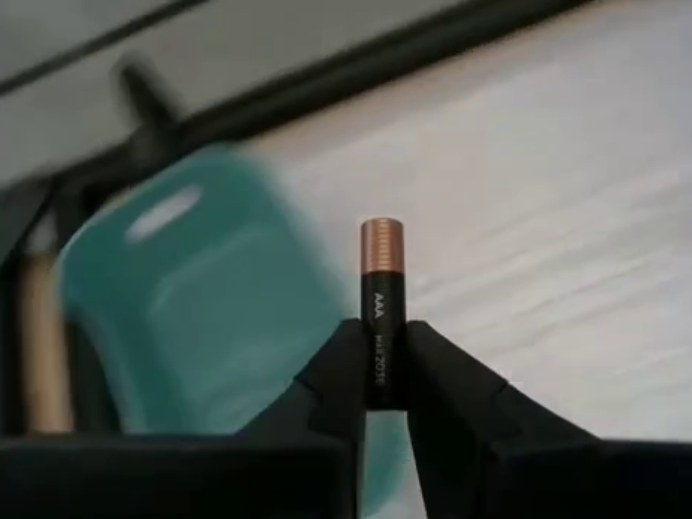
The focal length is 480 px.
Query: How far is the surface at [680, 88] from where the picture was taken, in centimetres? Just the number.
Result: 24
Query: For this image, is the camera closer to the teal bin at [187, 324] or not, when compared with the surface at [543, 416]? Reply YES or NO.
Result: NO
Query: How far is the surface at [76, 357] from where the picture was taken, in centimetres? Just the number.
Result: 23
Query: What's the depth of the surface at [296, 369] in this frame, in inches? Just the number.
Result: 9
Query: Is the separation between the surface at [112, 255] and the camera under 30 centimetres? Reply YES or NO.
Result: YES
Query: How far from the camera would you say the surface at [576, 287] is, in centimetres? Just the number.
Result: 22
